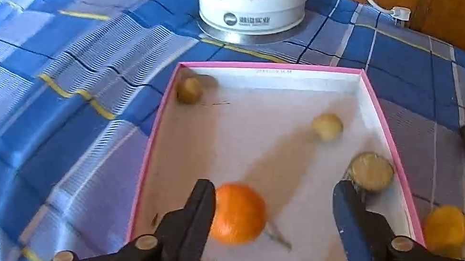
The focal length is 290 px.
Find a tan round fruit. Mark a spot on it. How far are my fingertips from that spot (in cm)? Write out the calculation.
Where the fingertips would meet: pixel (272, 185), depth ≈ 13.1 cm
Tan round fruit: pixel (326, 126), depth ≈ 25.6 cm
Forward = object depth - fingertip depth = 25.6 - 13.1 = 12.5 cm
Right of the fingertips ≈ 4.8 cm
Down from the fingertips ≈ -2.0 cm
Total distance = sqrt(forward^2 + right^2 + down^2) = sqrt(12.5^2 + 4.8^2 + (-2.0)^2) = 13.5 cm
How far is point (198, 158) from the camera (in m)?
0.237
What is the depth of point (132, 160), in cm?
22.2
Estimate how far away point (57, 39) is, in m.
0.366
